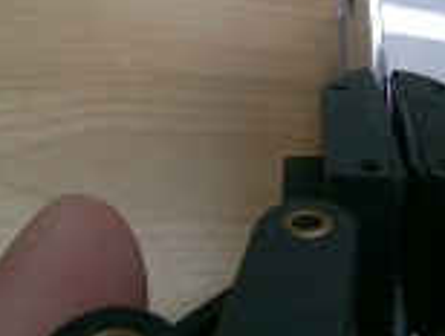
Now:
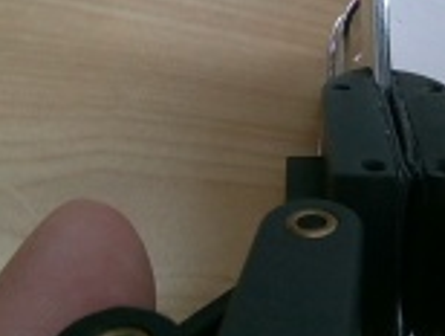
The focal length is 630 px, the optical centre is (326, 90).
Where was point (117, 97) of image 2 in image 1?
[109, 63]
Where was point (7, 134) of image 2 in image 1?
[9, 104]
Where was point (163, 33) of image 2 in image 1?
[149, 3]
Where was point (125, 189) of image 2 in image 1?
[122, 145]
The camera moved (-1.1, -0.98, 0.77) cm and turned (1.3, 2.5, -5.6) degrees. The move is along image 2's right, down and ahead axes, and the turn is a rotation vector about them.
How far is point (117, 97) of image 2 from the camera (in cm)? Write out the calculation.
In image 1: (109, 63)
Lens distortion: small
Without the rotation = (109, 63) rotated by (-1.3, -2.5, 5.6) degrees = (81, 54)
Parallax in y = 54 − 97 = -43 px
Pixels from centre = 54 − 90 = -36 px
Depth = (focal length × move down − pixels from centre × move ahead) / parallax = (630 × (-0.98) − (-36) × 0.77) / (-43) = (-617.4 − (-27.72)) / (-43) = -589.68 / (-43) = 13.7 cm
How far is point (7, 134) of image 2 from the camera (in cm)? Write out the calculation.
In image 1: (9, 104)
Lens distortion: small
Without the rotation = (9, 104) rotated by (-1.3, -2.5, 5.6) degrees = (-27, 86)
Parallax in y = 86 − 134 = -48 px
Pixels from centre = 86 − 90 = -4 px
Depth = (focal length × move down − pixels from centre × move ahead) / parallax = (630 × (-0.98) − (-4) × 0.77) / (-48) = (-617.4 − (-3.08)) / (-48) = -614.32 / (-48) = 12.8 cm
